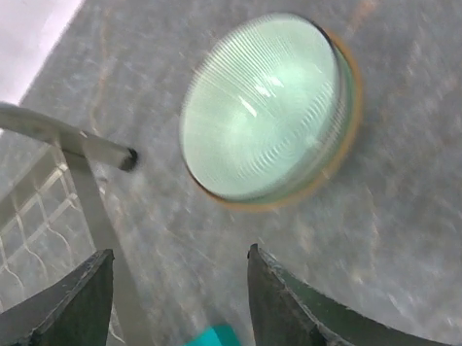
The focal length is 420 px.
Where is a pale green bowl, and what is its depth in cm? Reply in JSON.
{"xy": [267, 102], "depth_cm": 28.7}
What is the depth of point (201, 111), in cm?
28.8
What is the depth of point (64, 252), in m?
0.448
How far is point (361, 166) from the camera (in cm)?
27.5
